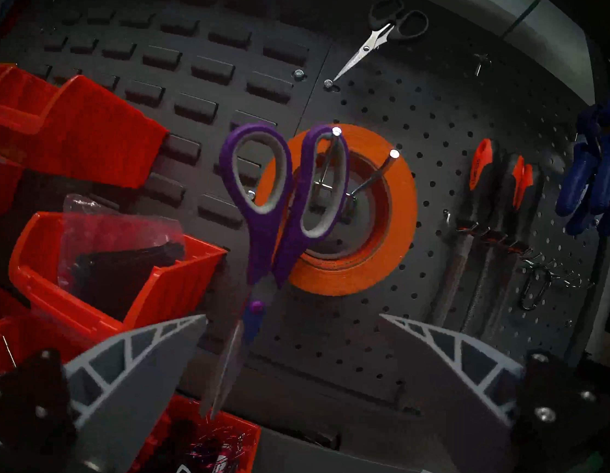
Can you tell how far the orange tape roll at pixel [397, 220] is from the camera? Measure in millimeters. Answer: 181 mm
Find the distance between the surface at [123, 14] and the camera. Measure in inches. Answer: 11.5 in
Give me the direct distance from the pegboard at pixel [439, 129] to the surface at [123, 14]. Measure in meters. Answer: 0.448 m
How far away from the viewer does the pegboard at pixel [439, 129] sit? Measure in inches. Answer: 11.8 in
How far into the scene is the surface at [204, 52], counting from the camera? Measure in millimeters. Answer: 293 mm
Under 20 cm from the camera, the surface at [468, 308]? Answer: no
